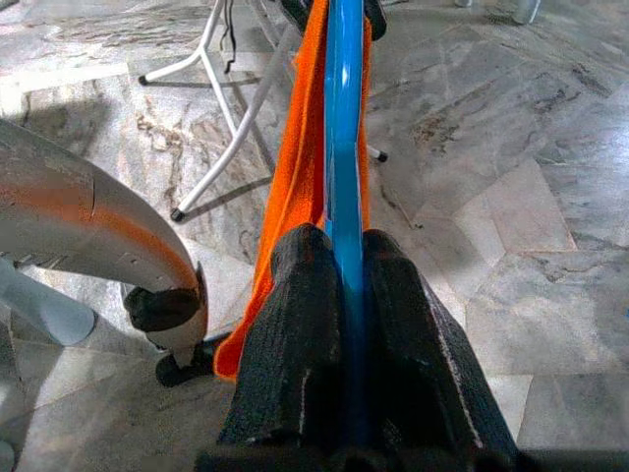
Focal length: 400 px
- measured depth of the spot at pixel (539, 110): 134.0 cm
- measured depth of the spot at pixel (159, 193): 103.1 cm
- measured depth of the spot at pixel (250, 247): 96.0 cm
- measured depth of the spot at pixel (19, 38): 135.8 cm
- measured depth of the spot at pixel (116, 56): 133.4 cm
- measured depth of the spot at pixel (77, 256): 34.0 cm
